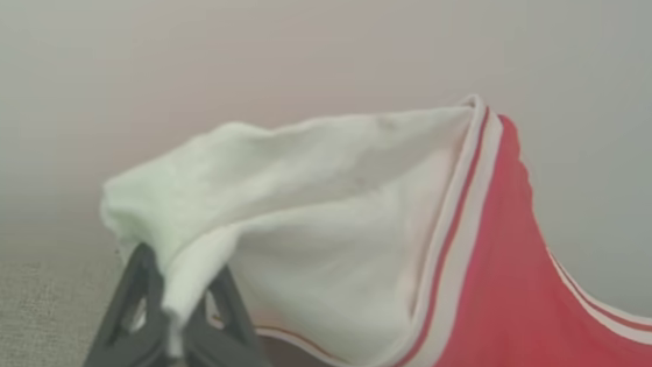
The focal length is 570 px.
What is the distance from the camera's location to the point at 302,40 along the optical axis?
17.14 inches

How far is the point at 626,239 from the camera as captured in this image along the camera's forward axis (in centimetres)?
61.7

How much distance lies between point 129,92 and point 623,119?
411mm

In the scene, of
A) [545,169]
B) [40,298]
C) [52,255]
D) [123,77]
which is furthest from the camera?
[545,169]

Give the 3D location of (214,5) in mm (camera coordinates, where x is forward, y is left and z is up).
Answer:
(408, 80, 128)

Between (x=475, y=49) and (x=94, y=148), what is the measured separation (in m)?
0.308

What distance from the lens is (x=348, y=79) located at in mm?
461

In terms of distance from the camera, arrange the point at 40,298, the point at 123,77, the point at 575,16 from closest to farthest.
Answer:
the point at 40,298 → the point at 123,77 → the point at 575,16

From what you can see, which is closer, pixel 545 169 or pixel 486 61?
pixel 486 61

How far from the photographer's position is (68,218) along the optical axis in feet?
1.536

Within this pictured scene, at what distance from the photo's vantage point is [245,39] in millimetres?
425

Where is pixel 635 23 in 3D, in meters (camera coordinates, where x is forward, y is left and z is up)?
(0.494, -0.232, 0.121)

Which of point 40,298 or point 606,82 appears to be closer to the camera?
point 40,298

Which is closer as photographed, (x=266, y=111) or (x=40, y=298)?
(x=40, y=298)

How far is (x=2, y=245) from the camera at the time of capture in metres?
0.293

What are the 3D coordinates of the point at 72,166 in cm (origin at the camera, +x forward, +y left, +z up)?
(44.4, 20.8, 1.6)

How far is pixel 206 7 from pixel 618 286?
509 mm

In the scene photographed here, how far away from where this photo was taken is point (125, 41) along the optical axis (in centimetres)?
40.5

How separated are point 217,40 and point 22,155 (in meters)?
0.185

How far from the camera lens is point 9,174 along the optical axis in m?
0.436

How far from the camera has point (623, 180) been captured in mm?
575

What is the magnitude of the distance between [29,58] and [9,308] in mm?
219
